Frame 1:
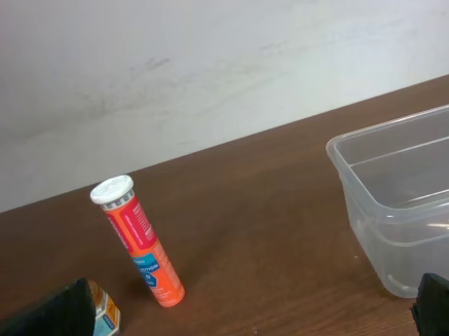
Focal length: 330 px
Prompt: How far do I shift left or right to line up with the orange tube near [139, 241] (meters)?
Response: Left: 0.099 metres.

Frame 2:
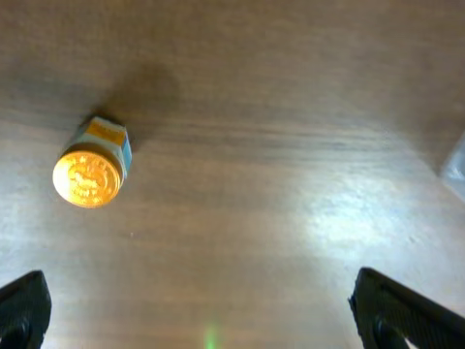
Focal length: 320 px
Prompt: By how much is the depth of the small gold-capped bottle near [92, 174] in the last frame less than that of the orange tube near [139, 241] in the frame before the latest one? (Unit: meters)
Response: 0.100 metres.

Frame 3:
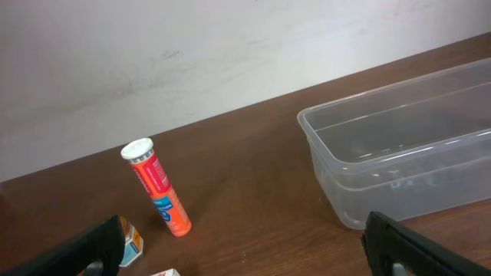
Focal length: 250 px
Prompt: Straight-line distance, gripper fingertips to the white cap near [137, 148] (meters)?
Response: 0.202 metres.

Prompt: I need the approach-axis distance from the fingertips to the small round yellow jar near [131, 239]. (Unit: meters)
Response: 0.140 metres.

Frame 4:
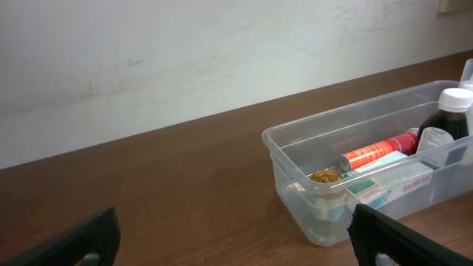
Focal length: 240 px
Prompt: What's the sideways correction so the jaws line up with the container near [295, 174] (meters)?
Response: Right: 0.060 metres.

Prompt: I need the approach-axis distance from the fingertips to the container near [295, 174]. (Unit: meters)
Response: 0.128 metres.

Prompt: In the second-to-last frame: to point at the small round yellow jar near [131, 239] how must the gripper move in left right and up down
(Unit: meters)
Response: Left: 0.136 metres, then down: 0.165 metres.

